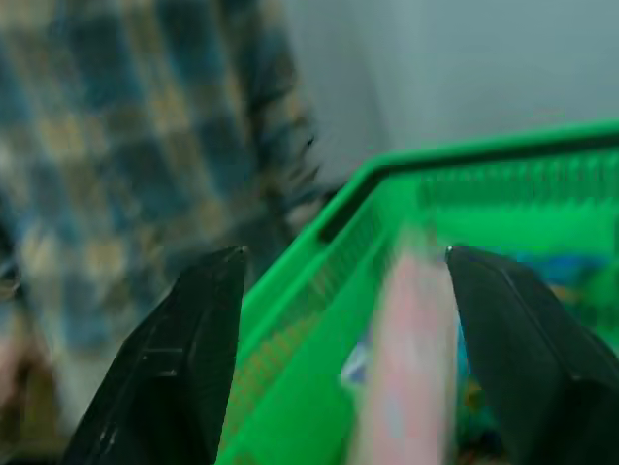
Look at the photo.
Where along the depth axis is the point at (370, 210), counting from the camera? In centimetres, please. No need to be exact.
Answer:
The point at (370, 210) sits about 40 centimetres away.
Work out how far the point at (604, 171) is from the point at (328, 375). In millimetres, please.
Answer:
~270 millimetres
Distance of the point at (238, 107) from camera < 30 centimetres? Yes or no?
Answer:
no
